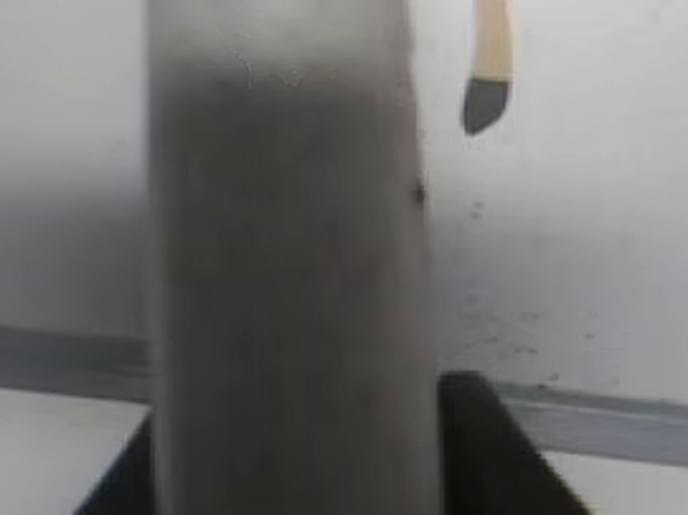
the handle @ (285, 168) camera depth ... 3.3 inches.
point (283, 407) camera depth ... 3.3 inches.
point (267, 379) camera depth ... 3.3 inches.
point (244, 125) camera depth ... 3.4 inches.
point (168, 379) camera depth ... 3.5 inches.
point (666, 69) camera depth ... 5.6 inches.
